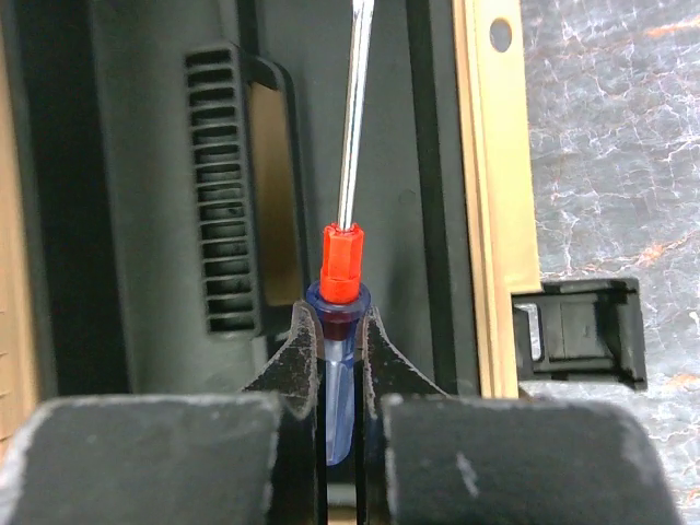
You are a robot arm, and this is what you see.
Q1. Does the point at (552, 187) fall at a range of less than 800 mm from the camera? Answer yes or no.
A1. yes

Q2. I want to know how far the point at (403, 83) is from the camera.
A2. Close to 216 mm.

Q3. Would you say the point at (511, 486) or the tray at (153, 219) is farther from the camera?
A3. The tray at (153, 219) lies farther out.

Q4. How far is the screwdriver at (341, 267) from me, looking through this camera?
A4. It's roughly 124 mm from the lens.

